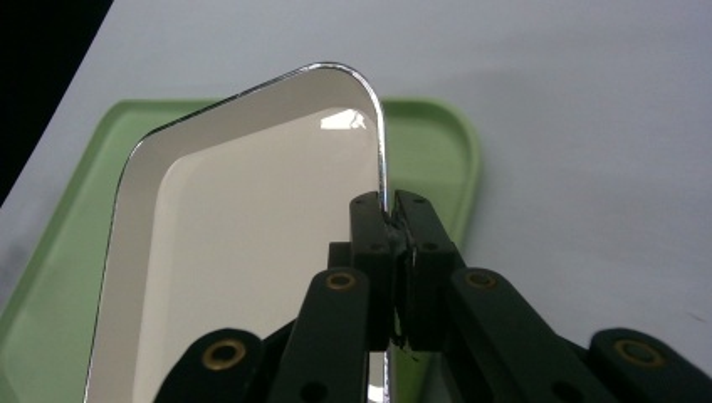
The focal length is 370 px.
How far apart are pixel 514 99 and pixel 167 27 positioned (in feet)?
1.21

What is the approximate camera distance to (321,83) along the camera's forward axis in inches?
5.48

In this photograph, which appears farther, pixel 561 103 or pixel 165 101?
pixel 165 101

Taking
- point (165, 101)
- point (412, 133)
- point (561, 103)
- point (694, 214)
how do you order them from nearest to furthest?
point (694, 214), point (561, 103), point (412, 133), point (165, 101)

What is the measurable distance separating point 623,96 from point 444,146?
0.216 ft

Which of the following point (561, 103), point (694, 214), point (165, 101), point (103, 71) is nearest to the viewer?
point (694, 214)

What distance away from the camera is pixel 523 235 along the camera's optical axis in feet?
0.43

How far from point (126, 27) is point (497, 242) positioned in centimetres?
49.7

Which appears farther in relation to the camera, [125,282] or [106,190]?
[106,190]

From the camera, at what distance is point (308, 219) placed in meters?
0.14

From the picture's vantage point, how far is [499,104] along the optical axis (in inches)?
6.03

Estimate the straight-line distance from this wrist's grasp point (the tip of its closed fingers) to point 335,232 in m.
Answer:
0.02

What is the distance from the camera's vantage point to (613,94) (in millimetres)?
132

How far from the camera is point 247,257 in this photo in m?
0.15

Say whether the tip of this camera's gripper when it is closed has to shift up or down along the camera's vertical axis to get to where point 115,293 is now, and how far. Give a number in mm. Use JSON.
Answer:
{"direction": "down", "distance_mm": 34}

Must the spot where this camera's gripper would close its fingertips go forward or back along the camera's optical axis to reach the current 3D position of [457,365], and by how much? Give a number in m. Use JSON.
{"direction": "back", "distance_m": 0.043}

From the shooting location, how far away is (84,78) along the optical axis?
17.82 inches

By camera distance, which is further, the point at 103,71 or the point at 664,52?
the point at 103,71

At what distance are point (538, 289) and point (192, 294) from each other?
0.14 metres

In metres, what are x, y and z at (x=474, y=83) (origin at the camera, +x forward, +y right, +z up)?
(0.164, 0.054, 0.054)

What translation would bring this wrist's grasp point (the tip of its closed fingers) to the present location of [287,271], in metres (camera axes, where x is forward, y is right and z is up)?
(0.024, -0.034, -0.018)

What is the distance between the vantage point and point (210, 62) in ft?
0.98

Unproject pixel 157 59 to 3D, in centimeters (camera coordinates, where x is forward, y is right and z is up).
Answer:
(35.9, -19.6, 14.2)

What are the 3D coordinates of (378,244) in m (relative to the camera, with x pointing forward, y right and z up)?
(0.080, 0.005, -0.009)

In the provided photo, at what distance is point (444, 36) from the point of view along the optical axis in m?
0.18

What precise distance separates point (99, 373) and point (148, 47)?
341 mm
